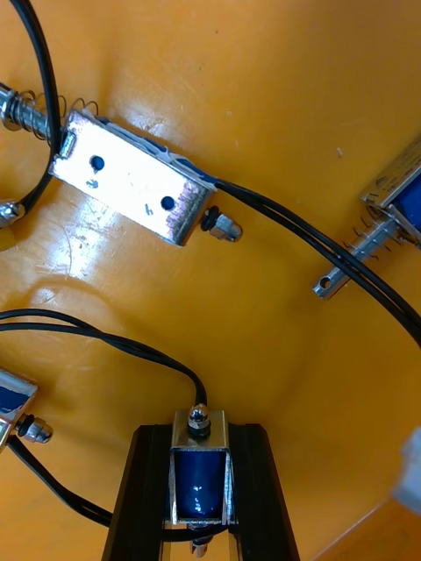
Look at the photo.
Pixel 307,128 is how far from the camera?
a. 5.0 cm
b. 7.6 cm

b

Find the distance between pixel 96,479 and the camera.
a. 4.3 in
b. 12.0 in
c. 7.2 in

a

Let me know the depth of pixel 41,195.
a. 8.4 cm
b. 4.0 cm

a

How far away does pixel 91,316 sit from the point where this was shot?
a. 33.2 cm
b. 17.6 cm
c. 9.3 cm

c

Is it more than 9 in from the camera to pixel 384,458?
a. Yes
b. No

b

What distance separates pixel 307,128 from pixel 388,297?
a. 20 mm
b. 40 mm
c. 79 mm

b

